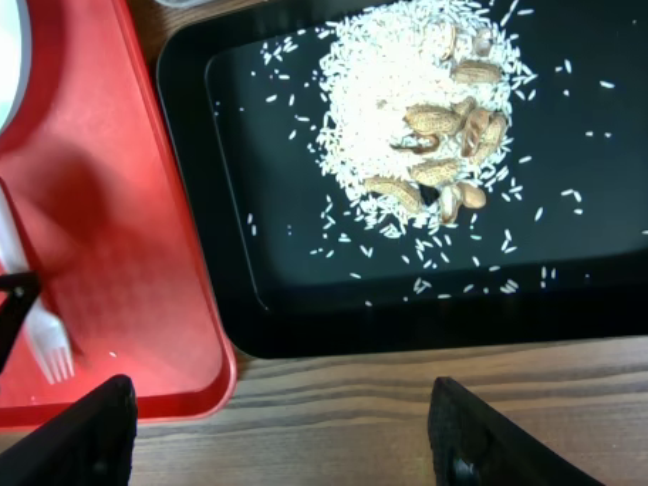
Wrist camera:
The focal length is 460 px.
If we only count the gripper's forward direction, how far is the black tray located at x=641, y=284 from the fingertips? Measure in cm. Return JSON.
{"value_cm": 13.9}
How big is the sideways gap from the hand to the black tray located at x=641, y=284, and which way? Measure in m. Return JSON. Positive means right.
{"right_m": 0.192}
